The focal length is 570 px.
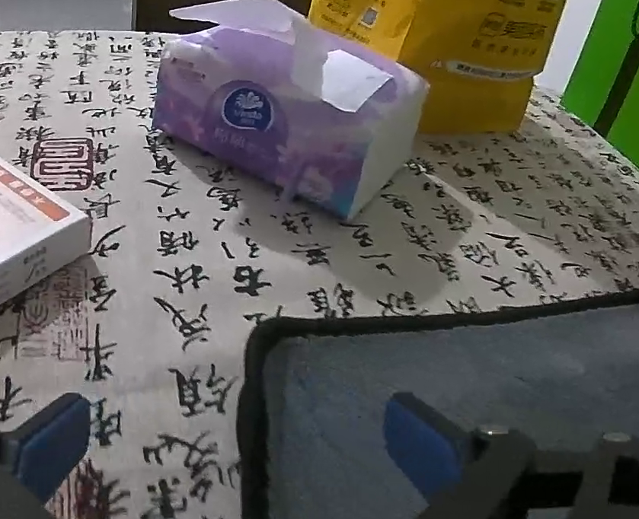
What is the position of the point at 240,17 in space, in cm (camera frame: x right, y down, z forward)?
(-3.7, -12.1, 26.4)

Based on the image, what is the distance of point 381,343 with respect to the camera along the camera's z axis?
0.719 ft

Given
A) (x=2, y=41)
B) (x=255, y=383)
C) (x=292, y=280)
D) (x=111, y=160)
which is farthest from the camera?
(x=2, y=41)

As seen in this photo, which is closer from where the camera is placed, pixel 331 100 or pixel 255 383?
pixel 255 383

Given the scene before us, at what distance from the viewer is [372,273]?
10.63 inches

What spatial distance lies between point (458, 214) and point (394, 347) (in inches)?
5.53

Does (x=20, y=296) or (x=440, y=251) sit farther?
(x=440, y=251)

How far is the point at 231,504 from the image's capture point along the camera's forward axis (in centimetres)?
16.5

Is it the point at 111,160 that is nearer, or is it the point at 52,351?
the point at 52,351

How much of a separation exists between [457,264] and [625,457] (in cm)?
21.2

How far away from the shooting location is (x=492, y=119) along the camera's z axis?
17.26 inches

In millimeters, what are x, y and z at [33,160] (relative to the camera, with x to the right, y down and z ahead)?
(-154, -54, 278)

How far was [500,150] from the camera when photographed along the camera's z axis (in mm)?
431

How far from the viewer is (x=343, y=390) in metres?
0.194

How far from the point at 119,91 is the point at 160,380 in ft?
0.799

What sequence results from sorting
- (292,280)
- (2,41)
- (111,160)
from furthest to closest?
(2,41) → (111,160) → (292,280)

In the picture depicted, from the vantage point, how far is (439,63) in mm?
359

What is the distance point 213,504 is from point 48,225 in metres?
0.127

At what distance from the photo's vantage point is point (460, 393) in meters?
0.207

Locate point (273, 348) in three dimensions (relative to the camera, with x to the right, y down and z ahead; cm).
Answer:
(-1.6, 3.2, 20.3)

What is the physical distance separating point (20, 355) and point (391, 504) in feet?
0.456

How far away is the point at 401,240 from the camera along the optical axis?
11.79 inches

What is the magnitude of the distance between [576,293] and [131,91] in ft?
1.027
